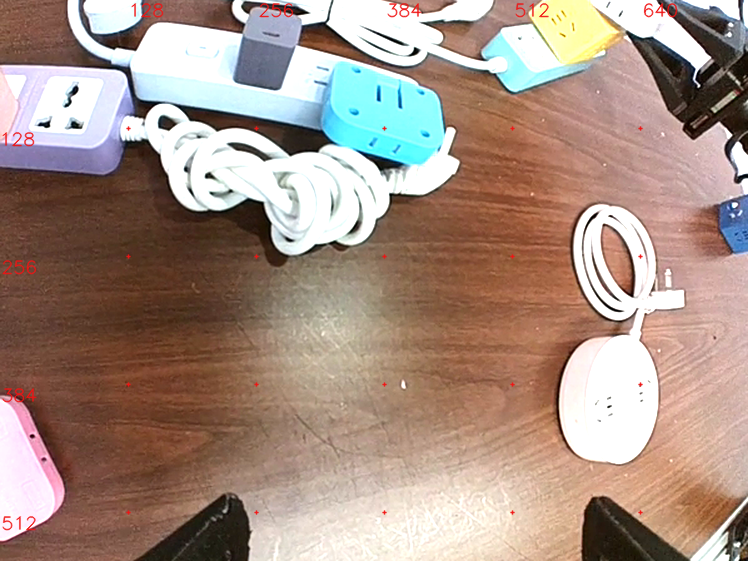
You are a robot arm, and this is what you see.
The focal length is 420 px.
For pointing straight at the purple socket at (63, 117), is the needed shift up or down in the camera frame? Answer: up
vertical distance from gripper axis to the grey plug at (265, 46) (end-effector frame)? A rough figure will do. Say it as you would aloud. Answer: up by one hundred thirty-one millimetres
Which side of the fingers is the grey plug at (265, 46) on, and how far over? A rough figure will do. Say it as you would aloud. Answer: left by seventy-three millimetres
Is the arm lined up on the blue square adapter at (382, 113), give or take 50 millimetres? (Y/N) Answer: N
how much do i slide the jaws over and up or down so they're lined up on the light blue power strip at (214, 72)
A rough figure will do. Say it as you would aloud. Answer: left by one hundred eight millimetres and up by one hundred twenty-five millimetres
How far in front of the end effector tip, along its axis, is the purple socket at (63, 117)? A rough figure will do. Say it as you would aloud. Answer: one hundred seven millimetres
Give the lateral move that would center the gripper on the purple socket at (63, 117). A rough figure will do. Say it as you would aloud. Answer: left by one hundred seventy-six millimetres
